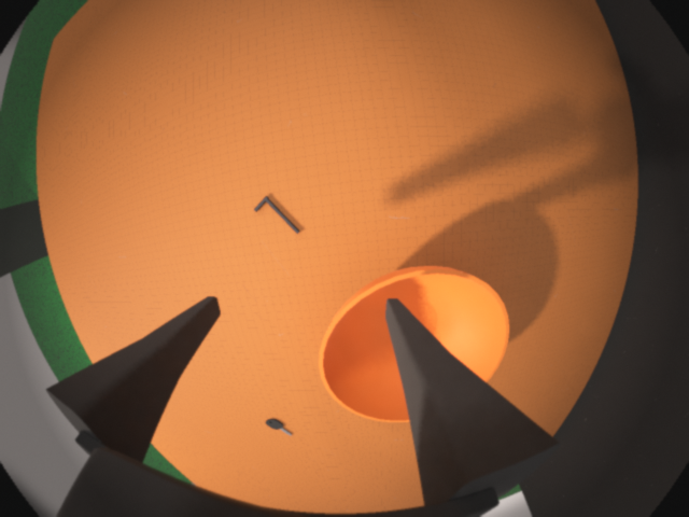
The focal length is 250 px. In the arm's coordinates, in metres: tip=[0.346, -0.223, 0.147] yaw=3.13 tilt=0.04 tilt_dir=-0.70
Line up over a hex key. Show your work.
Hex key: at (278, 211)
Going straight down, the gripper lands at: (315, 265)
Offset right in the image ≈ -0.029 m
Offset up in the image ≈ 0.046 m
Image right, in the arm's axes = (cos(yaw), sin(yaw)) = (cos(3.13), sin(3.13)) = (-1.000, 0.012)
Image up, in the arm's axes = (-sin(yaw), cos(yaw)) = (-0.012, -1.000)
Move = offset right * image right + offset up * image up = -0.029 * (-1.000, 0.012) + 0.046 * (-0.012, -1.000) = (0.028, -0.046) m
Goal = tip + move = (0.346, -0.223) + (0.028, -0.046) = (0.374, -0.269) m
Distance to move = sqrt(0.028^2 + (-0.046)^2) = 0.054 m
Lined up before moving (within 0.02 m)? 0.054 >= 0.02, so no
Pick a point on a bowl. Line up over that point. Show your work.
Bowl: at (438, 306)
Going straight down, the gripper lands at: (315, 265)
Offset right in the image ≈ 0.109 m
Offset up in the image ≈ -0.037 m
Image right, in the arm's axes = (cos(yaw), sin(yaw)) = (cos(3.13), sin(3.13)) = (-1.000, 0.012)
Image up, in the arm's axes = (-sin(yaw), cos(yaw)) = (-0.012, -1.000)
Move = offset right * image right + offset up * image up = 0.109 * (-1.000, 0.012) + (-0.037) * (-0.012, -1.000) = (-0.109, 0.038) m
Goal = tip + move = (0.346, -0.223) + (-0.109, 0.038) = (0.237, -0.185) m
Distance to move = sqrt((-0.109)^2 + 0.038^2) = 0.115 m
Lined up before moving (within 0.02 m)? 0.115 >= 0.02, so no
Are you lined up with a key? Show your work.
Key: at (277, 424)
Going straight down, the gripper lands at: (315, 265)
Offset right in the image ≈ -0.066 m
Offset up in the image ≈ -0.228 m
Image right, in the arm's axes = (cos(yaw), sin(yaw)) = (cos(3.13), sin(3.13)) = (-1.000, 0.012)
Image up, in the arm's axes = (-sin(yaw), cos(yaw)) = (-0.012, -1.000)
Move = offset right * image right + offset up * image up = -0.066 * (-1.000, 0.012) + (-0.228) * (-0.012, -1.000) = (0.069, 0.227) m
Goal = tip + move = (0.346, -0.223) + (0.069, 0.227) = (0.415, 0.004) m
Distance to move = sqrt(0.069^2 + 0.227^2) = 0.237 m
Lined up (within 0.02 m)? 0.237 >= 0.02, so no
